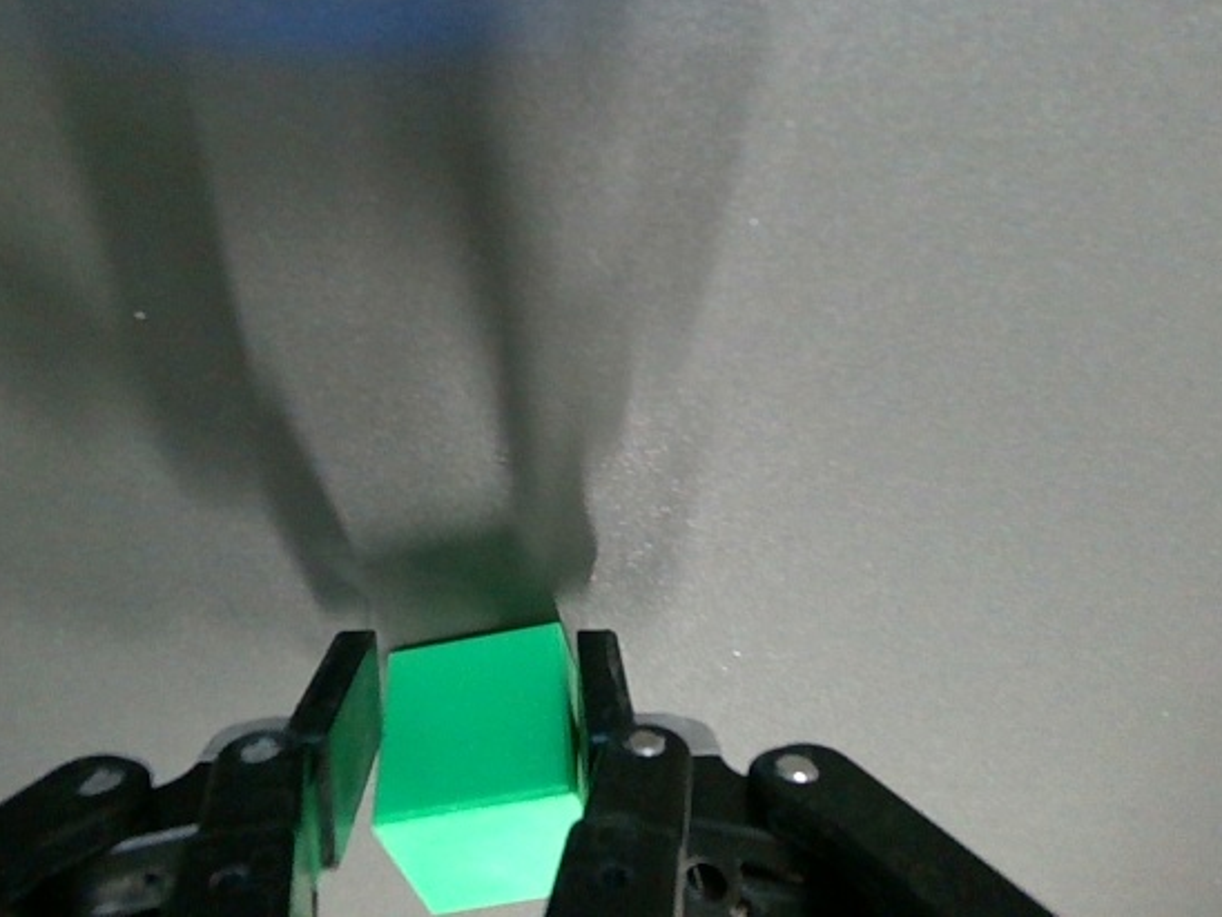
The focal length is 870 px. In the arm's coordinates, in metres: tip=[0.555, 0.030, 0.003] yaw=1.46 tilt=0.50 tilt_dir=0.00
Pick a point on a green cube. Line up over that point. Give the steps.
Green cube: at (476, 761)
Where the gripper would land: (478, 718)
Gap right in the image ~ -0.001 m
Gap up in the image ~ 0.015 m, ignoring height (the point only appears below the landing spot because of the viewpoint)
Image right, in the arm's axes = (cos(yaw), sin(yaw)) = (cos(1.46), sin(1.46)) = (0.111, 0.994)
Image up, in the arm's axes = (-sin(yaw), cos(yaw)) = (-0.994, 0.111)
Move = gap right * image right + gap up * image up = -0.001 * (0.111, 0.994) + 0.015 * (-0.994, 0.111) = (-0.015, 0.001) m
Target = tip + move = (0.555, 0.030) + (-0.015, 0.001) = (0.540, 0.031) m
Distance to move = sqrt((-0.015)**2 + 0.001**2) = 0.015 m
Lined up before the move (within 0.02 m)? 0.015 < 0.02, so yes
